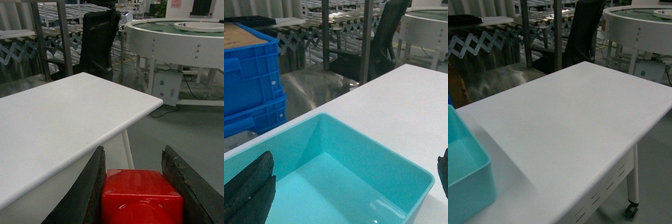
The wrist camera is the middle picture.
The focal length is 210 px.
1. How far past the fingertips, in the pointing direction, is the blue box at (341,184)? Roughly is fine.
18 cm from the fingertips.
